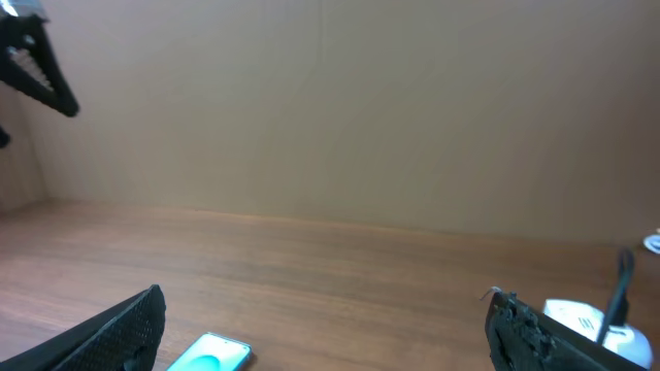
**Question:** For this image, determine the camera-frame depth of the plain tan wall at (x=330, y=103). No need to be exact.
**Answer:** 61 cm

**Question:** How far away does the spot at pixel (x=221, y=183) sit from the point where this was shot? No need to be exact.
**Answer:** 74 cm

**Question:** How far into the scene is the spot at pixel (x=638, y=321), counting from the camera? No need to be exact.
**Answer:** 39 cm

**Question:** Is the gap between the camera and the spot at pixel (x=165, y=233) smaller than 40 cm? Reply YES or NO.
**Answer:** NO

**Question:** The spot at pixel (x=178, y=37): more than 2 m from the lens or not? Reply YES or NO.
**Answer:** NO

